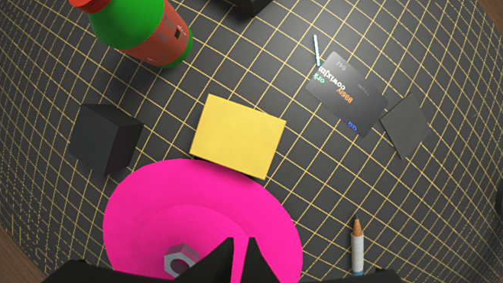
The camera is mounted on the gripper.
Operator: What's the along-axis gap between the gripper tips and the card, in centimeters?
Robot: 13.4 cm.
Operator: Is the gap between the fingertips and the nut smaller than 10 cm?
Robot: No.
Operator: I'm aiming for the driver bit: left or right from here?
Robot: Right.
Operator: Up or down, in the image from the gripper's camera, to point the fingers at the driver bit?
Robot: Up.
